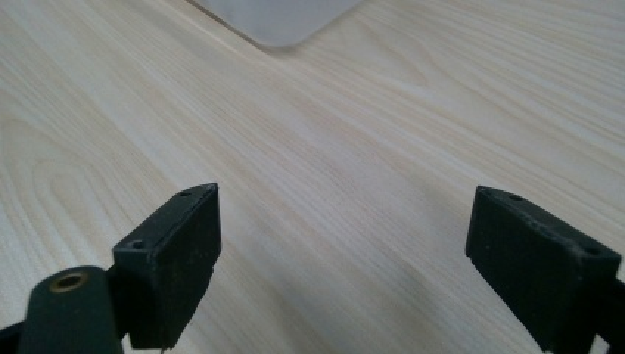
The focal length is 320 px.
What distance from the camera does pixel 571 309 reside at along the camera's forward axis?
0.064 metres

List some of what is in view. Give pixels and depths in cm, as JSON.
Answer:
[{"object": "tray", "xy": [285, 22], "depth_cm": 19.6}]

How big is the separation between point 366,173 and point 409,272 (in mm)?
47

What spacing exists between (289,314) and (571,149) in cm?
14.9

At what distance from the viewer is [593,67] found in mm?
178

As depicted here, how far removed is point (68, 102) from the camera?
0.565 feet

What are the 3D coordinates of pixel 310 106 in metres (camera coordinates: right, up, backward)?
(0.000, 0.037, -0.167)

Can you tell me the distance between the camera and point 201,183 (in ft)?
0.475

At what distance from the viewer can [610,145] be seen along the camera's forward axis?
15.3 centimetres

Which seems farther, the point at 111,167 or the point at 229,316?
the point at 111,167

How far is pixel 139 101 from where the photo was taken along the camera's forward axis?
17.1 cm

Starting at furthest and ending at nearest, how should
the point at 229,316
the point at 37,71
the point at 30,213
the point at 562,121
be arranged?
the point at 37,71, the point at 562,121, the point at 30,213, the point at 229,316

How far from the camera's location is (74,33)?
20.2 centimetres

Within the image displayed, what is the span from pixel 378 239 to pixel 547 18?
192mm

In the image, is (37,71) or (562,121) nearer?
(562,121)

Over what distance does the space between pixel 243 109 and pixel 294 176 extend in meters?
0.049

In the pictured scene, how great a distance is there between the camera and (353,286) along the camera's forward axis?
0.121 m

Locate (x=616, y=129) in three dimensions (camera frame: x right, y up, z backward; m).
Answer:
(0.150, 0.024, -0.156)
